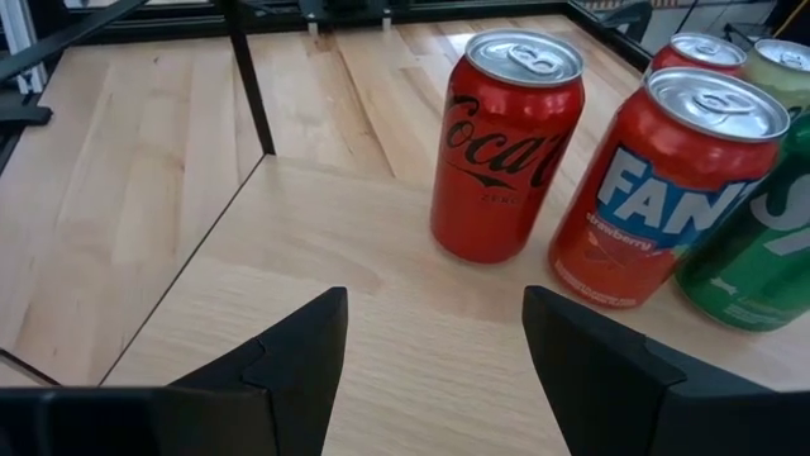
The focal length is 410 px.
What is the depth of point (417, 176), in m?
0.382
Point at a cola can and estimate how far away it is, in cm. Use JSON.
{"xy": [506, 146], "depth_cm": 18.9}
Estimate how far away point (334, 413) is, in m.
0.196
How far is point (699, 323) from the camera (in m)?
0.238
